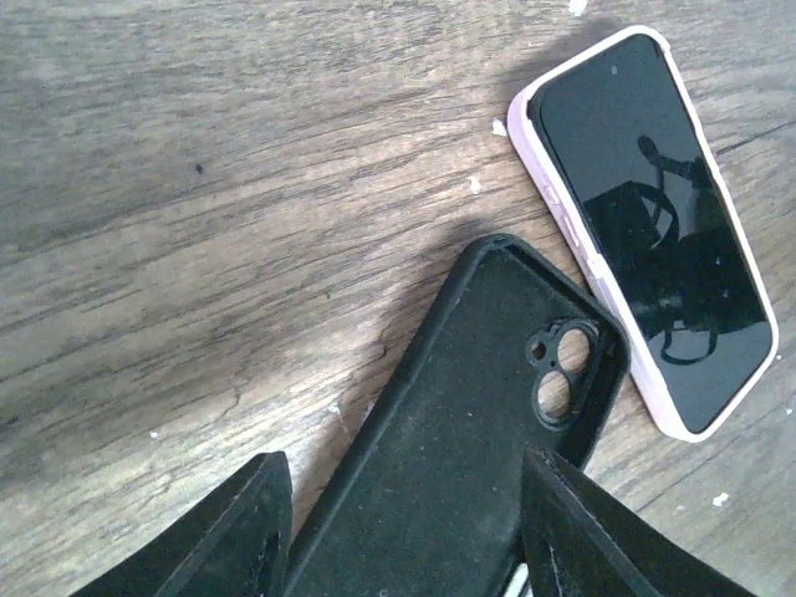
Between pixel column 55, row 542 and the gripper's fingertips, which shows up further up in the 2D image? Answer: the gripper's fingertips
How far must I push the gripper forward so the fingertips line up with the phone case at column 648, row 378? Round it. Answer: 8 cm
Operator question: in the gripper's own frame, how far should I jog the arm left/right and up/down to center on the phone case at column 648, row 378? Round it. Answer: right by 9 cm and down by 3 cm
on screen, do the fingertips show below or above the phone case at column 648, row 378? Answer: below
